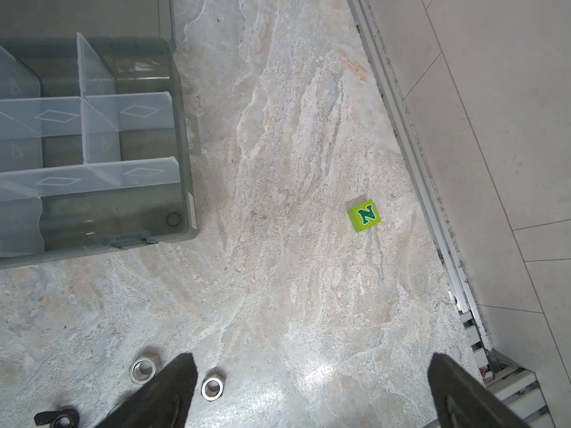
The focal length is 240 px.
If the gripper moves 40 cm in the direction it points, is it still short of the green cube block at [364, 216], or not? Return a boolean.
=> false
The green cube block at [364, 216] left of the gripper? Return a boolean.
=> false
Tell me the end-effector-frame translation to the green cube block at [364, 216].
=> right 6.9 cm, down 3.1 cm and forward 20.7 cm
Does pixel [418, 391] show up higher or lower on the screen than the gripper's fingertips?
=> lower
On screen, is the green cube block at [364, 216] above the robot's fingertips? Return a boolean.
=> true
